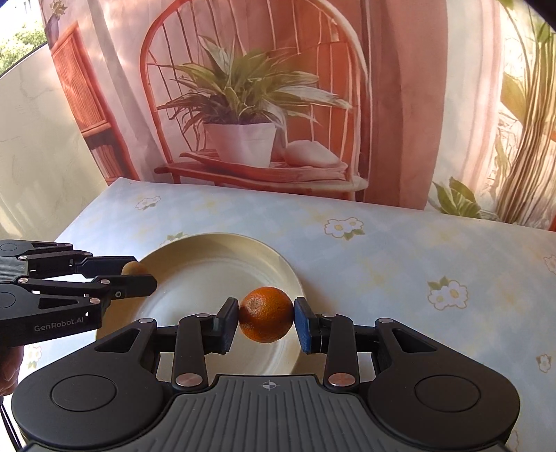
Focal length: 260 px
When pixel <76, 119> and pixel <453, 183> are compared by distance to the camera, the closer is pixel <453, 183>.
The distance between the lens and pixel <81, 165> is seventy-six centimetres.
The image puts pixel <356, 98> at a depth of thirty centimetres.
